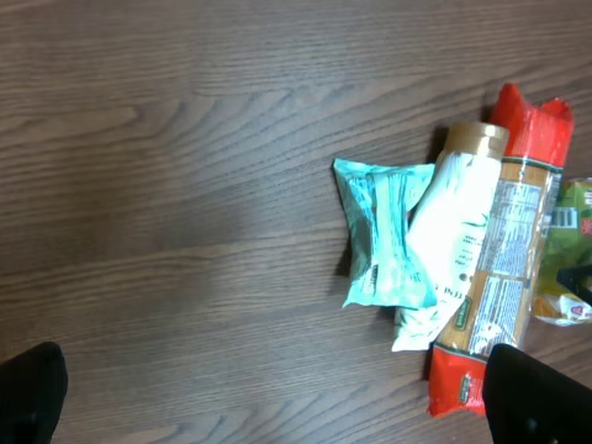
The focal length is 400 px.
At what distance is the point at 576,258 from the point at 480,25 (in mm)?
227

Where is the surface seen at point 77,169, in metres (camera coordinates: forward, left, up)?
(0.317, 0.180, 0.043)

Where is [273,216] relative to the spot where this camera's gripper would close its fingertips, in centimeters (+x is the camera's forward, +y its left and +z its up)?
(26.1, 1.3, 3.9)

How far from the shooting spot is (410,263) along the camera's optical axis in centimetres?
34.4

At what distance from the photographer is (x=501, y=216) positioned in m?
0.353

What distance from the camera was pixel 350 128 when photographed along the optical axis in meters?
0.361

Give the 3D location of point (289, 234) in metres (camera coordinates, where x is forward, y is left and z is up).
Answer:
(0.361, 0.007, -0.012)

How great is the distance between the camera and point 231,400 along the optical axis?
14.55 inches

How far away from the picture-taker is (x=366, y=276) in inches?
13.38

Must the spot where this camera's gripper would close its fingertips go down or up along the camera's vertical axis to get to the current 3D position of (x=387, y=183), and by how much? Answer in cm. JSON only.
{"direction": "up", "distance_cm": 6.6}

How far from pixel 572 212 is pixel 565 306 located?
84 millimetres

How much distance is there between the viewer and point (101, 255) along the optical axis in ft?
1.080

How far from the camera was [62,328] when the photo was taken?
32.9cm

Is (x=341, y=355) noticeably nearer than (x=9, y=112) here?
No

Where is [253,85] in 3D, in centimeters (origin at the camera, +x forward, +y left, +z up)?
(33.8, 3.7, 11.6)

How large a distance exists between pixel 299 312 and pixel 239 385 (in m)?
0.088

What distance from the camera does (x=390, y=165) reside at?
372mm

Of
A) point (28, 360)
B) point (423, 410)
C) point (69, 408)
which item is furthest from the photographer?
point (423, 410)

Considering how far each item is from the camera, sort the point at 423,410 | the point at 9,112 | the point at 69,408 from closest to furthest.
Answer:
the point at 9,112
the point at 69,408
the point at 423,410

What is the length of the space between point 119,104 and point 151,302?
170 millimetres

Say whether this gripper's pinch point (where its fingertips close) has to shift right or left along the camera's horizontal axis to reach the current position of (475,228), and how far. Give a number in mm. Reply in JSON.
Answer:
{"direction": "right", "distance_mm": 158}

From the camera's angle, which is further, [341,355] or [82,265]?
[341,355]

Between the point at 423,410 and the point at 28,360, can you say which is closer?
the point at 28,360

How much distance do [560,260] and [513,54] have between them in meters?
0.194

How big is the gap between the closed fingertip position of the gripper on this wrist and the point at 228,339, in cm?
28.2

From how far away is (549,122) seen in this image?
34.7 centimetres

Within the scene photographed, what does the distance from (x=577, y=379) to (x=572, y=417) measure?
0.481 meters
